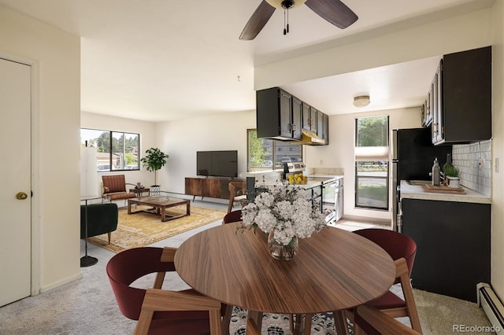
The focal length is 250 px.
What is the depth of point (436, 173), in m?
2.979
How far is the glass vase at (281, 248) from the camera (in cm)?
129.1
